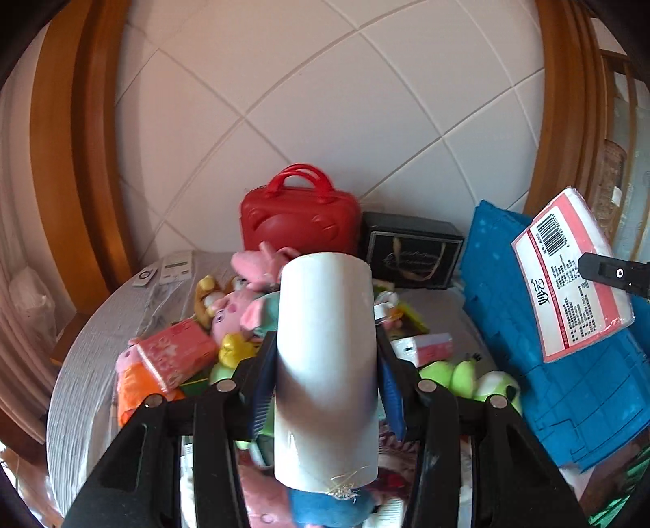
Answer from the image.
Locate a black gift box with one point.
(410, 254)

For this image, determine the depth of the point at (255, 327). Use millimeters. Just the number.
364

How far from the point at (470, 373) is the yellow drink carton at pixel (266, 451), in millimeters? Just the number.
yellow drink carton not visible

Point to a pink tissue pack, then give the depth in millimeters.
(179, 358), 317 mm

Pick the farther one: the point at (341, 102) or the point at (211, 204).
point at (211, 204)

